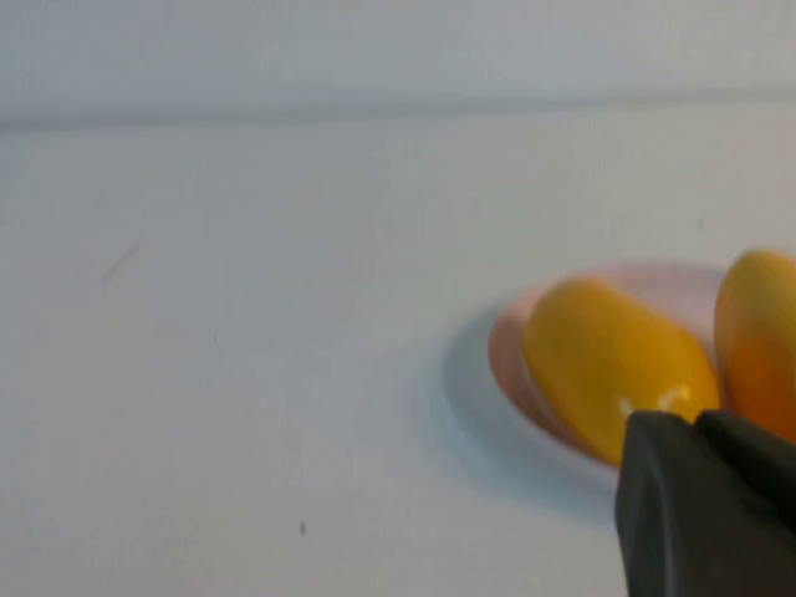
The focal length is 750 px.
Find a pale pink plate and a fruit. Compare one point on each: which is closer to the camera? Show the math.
Pale pink plate: pixel (680, 289), depth ≈ 41.9 cm
Fruit: pixel (606, 357), depth ≈ 29.8 cm
Depths: 29.8 < 41.9
Answer: fruit
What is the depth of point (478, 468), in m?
0.32
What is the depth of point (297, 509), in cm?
30.1
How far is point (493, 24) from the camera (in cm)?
68.9
